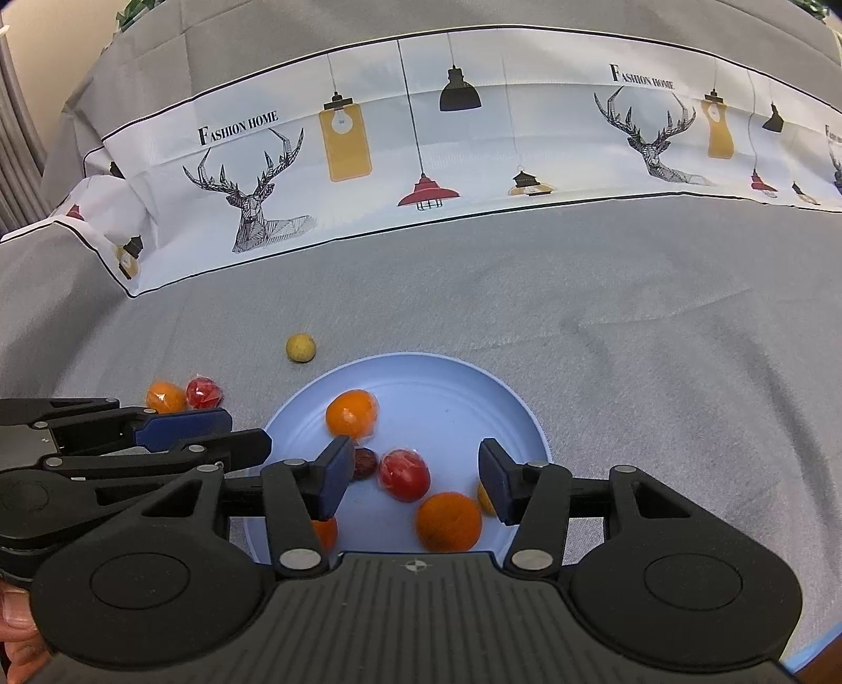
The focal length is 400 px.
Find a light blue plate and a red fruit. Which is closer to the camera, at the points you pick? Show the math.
Light blue plate: at (440, 404), depth: about 28.6 cm
Red fruit: at (404, 473), depth: about 23.3 cm
Comparison: 23.3 < 28.6
Answer: red fruit
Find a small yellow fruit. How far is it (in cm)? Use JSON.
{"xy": [299, 345], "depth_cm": 33.9}
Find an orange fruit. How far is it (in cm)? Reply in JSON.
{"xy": [448, 521], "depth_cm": 20.2}
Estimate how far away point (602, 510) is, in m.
0.082
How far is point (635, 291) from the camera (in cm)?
33.7
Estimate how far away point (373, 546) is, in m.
0.227
